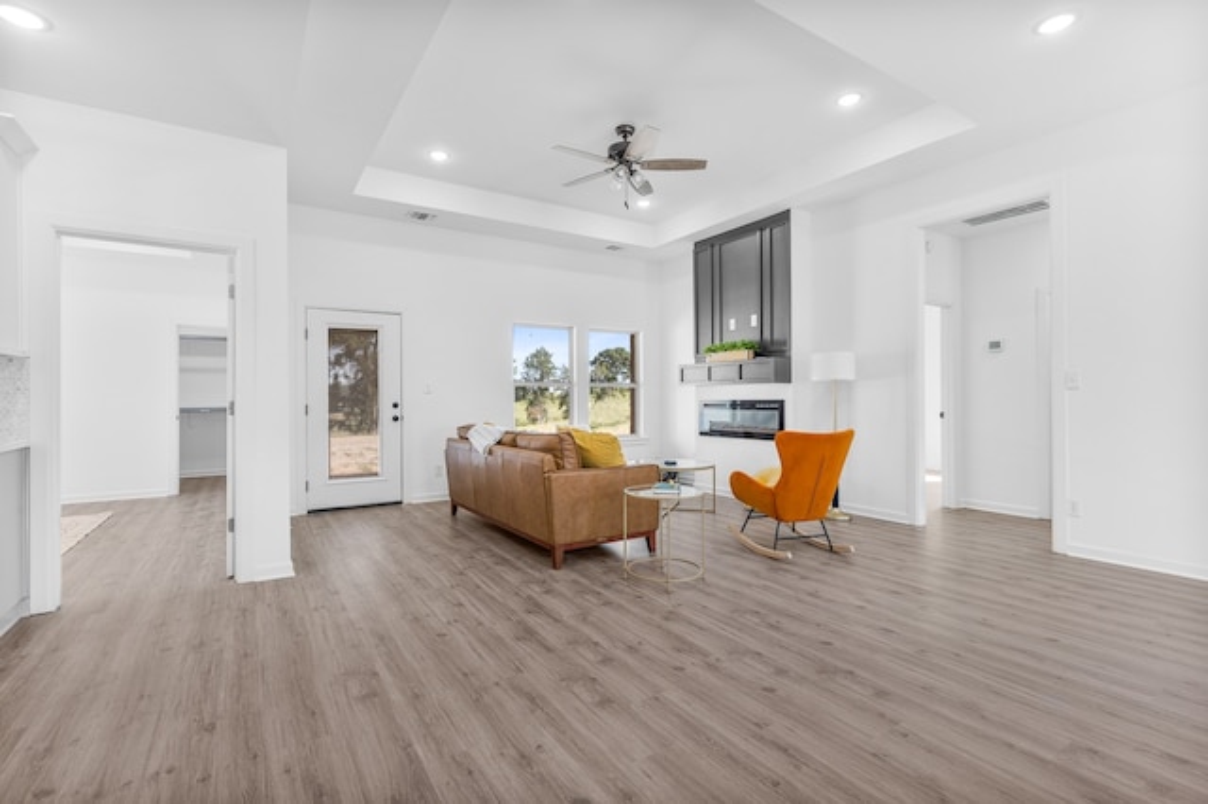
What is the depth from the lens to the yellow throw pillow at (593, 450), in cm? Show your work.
Edges: (568, 430), (625, 465)
True span across the line of sight: about 48.0 cm
Span in the image = sqrt((625 - 568)^2 + (465 - 430)^2) = 67 px
Focal length: about 580 px
Distance = focal length * true span / span in the image = 580 * 48.0 / 67 = 415.5 cm
